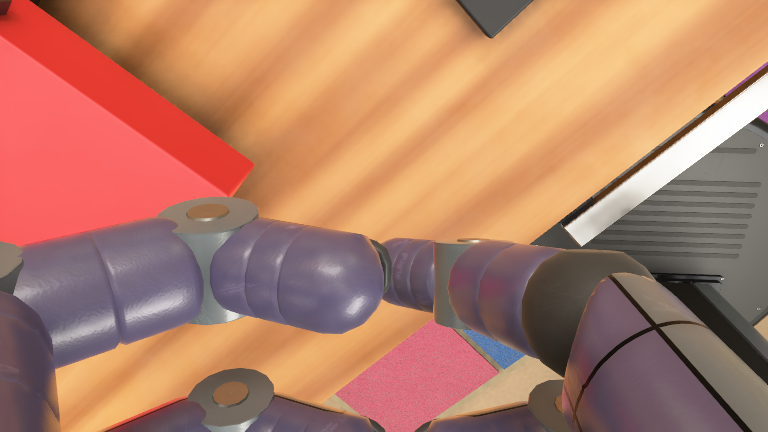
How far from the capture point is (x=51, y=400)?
6.7 centimetres

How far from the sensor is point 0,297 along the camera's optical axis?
0.076 meters

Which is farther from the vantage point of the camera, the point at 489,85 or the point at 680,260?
the point at 680,260

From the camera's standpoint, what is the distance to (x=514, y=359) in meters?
1.503

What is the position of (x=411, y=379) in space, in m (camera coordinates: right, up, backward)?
(0.079, -0.469, -1.544)

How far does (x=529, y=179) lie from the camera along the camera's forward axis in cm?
38.1

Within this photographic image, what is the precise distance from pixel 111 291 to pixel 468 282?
0.066 metres

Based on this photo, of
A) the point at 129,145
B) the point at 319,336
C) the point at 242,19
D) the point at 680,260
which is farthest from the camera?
the point at 680,260

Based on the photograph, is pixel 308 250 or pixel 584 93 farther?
pixel 584 93

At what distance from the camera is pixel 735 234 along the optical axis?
107.4 centimetres

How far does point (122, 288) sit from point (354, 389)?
155.9 centimetres

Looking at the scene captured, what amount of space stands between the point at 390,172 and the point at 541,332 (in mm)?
302

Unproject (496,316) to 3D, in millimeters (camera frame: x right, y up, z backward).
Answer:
(21, -19, -100)

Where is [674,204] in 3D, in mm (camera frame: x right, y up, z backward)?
(570, 23, -1055)

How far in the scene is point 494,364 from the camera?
1.527 metres

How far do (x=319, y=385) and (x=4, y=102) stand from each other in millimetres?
307

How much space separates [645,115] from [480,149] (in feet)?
0.364

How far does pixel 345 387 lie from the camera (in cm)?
156.5

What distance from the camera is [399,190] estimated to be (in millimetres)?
388

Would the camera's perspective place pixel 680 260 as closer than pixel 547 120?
No

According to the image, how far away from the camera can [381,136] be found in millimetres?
373

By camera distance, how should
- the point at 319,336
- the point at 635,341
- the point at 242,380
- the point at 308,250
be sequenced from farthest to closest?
the point at 319,336 > the point at 242,380 > the point at 308,250 > the point at 635,341
